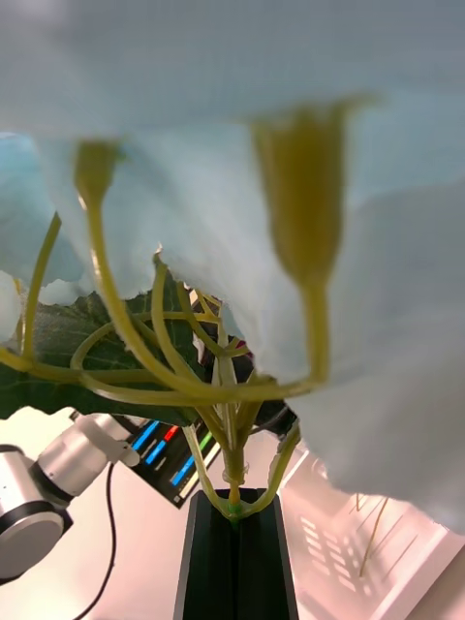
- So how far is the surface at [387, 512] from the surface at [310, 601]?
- 18.7 cm
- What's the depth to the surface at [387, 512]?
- Around 53.6 cm.
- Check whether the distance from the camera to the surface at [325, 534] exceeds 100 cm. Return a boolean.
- False
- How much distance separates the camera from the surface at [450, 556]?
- Its depth is about 38.6 cm.
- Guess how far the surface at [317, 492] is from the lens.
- Roughly 64.9 cm from the viewpoint.
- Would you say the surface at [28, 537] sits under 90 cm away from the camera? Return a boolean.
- True
